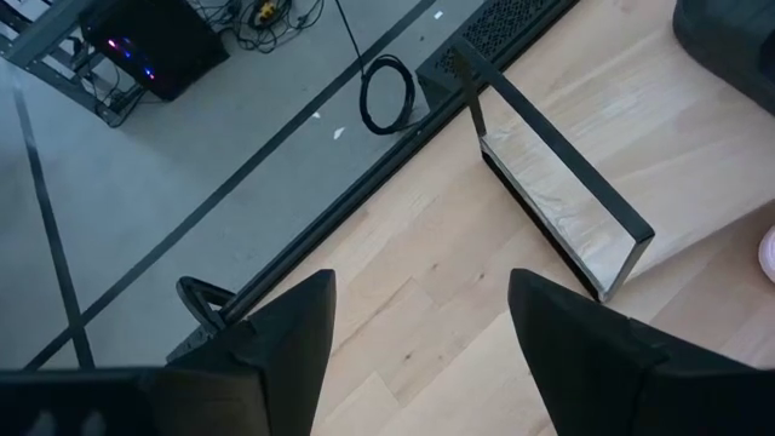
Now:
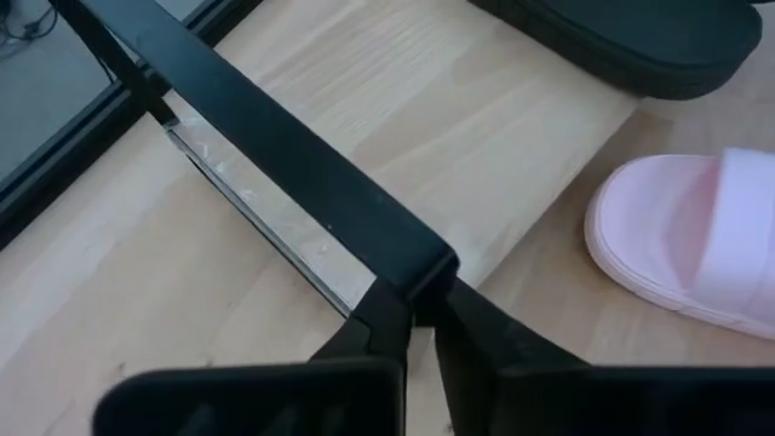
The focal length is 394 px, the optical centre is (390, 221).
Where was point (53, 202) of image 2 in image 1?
[399, 171]
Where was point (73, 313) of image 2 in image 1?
[410, 233]
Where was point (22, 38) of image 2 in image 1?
[296, 27]
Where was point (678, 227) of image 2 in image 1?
out of view
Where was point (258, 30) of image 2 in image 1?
[527, 71]
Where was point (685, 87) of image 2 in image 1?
out of view
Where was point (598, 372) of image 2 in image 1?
on the gripper
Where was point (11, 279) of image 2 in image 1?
[379, 209]
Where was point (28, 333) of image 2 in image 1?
[389, 238]
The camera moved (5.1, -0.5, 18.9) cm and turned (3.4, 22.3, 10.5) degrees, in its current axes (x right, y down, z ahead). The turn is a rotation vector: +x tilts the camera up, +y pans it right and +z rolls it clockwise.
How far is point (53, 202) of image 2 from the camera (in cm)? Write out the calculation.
Same point in image 1: (399, 171)
Lens distortion: small
With the camera's turn undone = (399, 171) rotated by (-3.4, -22.3, -10.5) degrees = (232, 206)
Shift in x = 232 − 53 = 179 px
Pixels from centre = 232 − 390 = -158 px
Depth = (focal length × move right − pixels from centre × move ahead) ÷ shift = (394 × 5.1 − (-158) × 18.9) ÷ 179 = (2009.4 − (-2986.2)) ÷ 179 = 4995.6 ÷ 179 = 27.9 cm
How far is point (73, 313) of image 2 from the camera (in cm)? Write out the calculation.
Same point in image 1: (410, 233)
Lens distortion: small
With the camera's turn undone = (410, 233) rotated by (-3.4, -22.3, -10.5) degrees = (256, 269)
Shift in x = 256 − 73 = 183 px
Pixels from centre = 256 − 390 = -134 px
Depth = (focal length × move right − pixels from centre × move ahead) ÷ shift = (394 × 5.1 − (-134) × 18.9) ÷ 183 = (2009.4 − (-2532.6)) ÷ 183 = 4542 ÷ 183 = 24.8 cm
